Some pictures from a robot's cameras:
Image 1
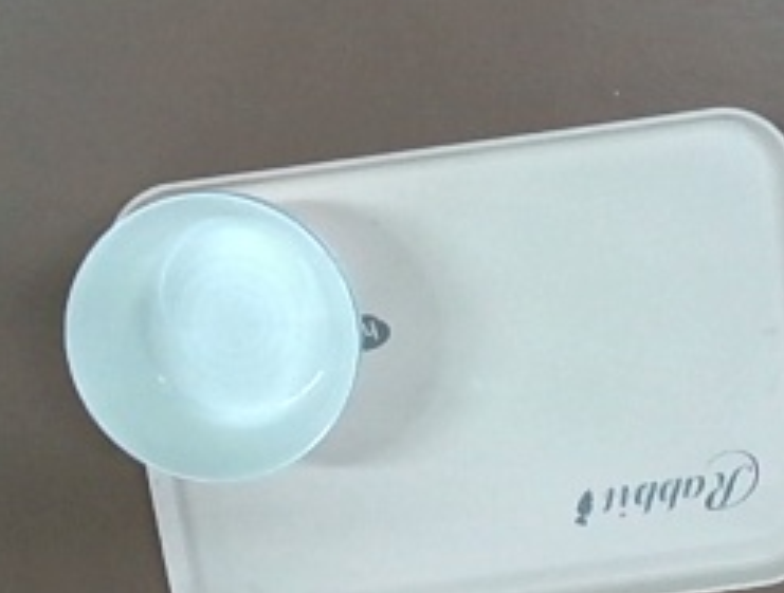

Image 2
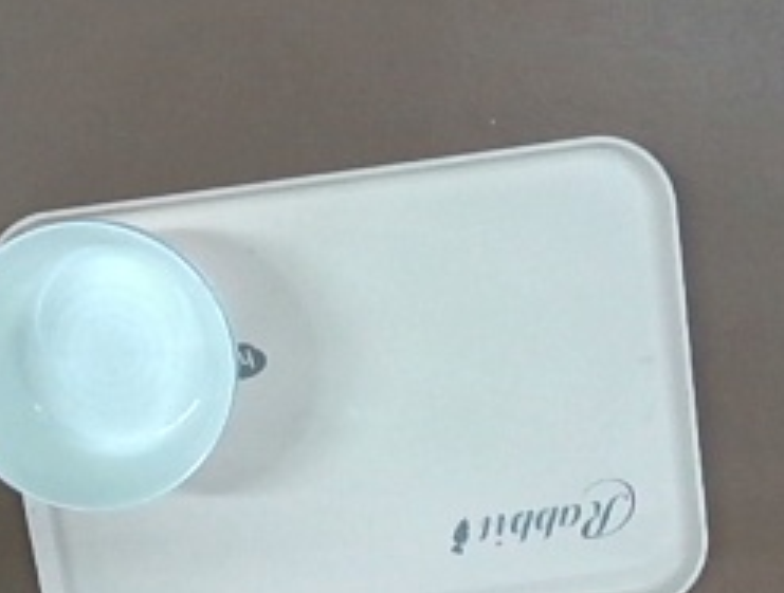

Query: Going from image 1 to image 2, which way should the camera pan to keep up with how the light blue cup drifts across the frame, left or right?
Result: left
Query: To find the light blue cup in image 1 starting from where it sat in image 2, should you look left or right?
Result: right
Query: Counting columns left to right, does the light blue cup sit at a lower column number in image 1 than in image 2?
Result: no
